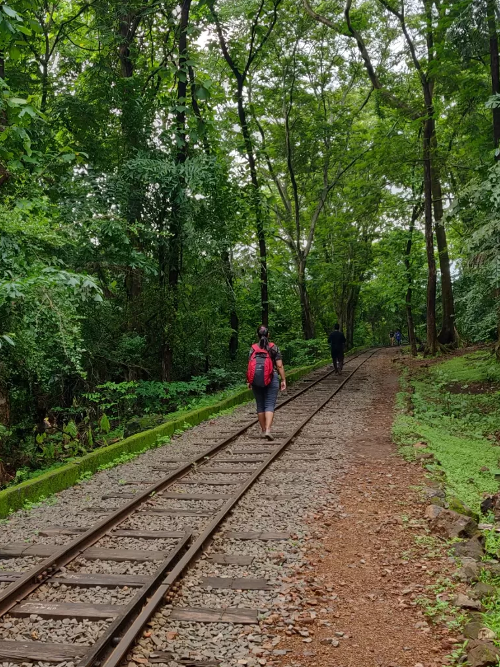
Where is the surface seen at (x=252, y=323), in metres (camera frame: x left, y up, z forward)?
(-0.06, 0.38, 25.35)

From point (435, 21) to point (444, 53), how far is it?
7.68ft

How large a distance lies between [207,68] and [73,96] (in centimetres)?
1115

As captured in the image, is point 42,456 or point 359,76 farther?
point 359,76

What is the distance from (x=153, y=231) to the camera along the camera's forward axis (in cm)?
1577

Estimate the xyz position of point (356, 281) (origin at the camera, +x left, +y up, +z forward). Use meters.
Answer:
(-7.41, 3.62, 44.74)

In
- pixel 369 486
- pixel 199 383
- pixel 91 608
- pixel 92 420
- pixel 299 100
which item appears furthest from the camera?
pixel 299 100

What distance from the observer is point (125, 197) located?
15239 mm

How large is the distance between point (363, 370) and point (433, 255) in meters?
5.21

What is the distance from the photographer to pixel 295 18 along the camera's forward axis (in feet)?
78.6

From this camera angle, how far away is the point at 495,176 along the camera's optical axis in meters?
12.5

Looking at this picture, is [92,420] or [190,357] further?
[190,357]

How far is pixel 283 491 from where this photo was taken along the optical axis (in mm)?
8092

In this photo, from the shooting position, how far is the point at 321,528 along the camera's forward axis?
6.75m

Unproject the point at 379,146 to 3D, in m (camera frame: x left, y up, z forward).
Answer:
(-4.65, 6.82, 23.21)

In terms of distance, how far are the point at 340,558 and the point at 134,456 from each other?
550cm

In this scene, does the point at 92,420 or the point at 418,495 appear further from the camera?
the point at 92,420

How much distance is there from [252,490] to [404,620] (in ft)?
11.7

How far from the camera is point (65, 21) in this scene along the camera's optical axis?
15.7m

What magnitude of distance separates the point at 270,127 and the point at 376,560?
25916mm

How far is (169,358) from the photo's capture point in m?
17.1

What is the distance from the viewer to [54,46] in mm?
15890

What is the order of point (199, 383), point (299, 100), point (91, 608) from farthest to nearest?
point (299, 100), point (199, 383), point (91, 608)
